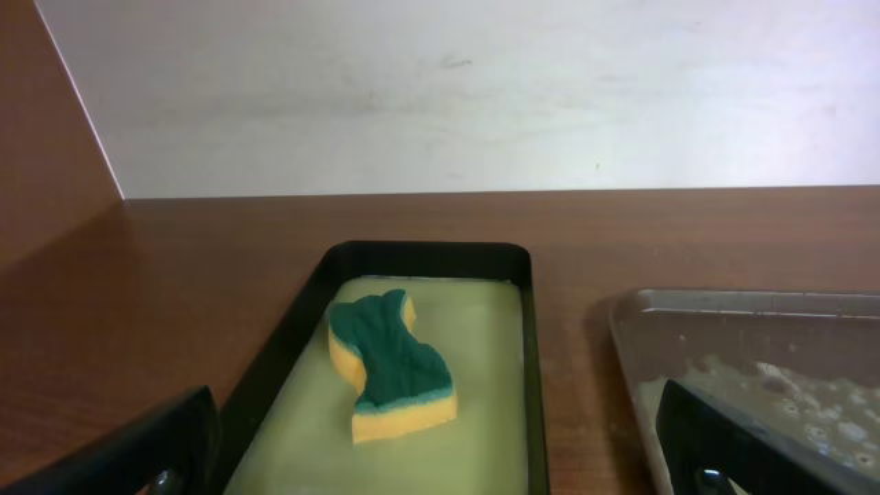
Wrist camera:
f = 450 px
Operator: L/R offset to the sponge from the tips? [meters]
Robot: left by 0.032 m
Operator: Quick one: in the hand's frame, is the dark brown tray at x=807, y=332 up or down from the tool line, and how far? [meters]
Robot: down by 0.138 m
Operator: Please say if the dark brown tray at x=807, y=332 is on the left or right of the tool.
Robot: right
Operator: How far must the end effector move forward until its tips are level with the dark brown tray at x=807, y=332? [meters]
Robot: 0.211 m
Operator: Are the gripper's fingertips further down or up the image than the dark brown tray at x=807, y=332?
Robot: down
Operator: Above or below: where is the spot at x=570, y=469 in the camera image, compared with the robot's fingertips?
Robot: below
